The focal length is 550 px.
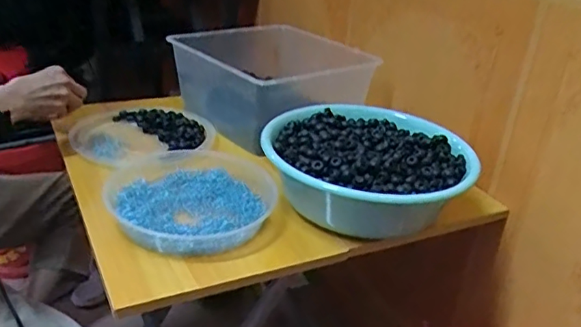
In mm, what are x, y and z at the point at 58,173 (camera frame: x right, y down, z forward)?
(-401, 17, 947)

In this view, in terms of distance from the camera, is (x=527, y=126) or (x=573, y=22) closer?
(x=573, y=22)

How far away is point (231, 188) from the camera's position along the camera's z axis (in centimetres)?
73.4

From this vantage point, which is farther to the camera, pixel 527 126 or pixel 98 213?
pixel 98 213

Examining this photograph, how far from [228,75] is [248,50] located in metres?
0.208

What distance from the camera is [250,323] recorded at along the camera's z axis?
88.4 cm

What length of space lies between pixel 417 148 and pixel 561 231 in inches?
8.36

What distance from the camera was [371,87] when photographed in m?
0.914

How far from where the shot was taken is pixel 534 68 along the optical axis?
682 mm

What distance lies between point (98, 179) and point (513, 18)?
1.928 feet

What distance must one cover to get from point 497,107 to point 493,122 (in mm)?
24

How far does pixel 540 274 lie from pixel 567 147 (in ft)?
0.652

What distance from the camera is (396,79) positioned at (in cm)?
90.6

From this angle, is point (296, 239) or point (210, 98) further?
point (210, 98)

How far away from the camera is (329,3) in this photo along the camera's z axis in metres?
0.970

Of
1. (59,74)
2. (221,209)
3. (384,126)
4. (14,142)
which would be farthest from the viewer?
(14,142)

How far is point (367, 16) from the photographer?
0.891 meters

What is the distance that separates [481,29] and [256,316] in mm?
543

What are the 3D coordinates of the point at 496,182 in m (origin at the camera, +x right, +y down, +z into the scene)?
(0.292, 0.027, 0.776)

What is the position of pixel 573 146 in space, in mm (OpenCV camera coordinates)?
(342, -21, 664)

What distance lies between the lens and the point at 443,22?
2.562ft

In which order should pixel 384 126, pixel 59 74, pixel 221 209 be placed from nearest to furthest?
pixel 59 74 < pixel 221 209 < pixel 384 126

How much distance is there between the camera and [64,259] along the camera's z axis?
102.0 cm
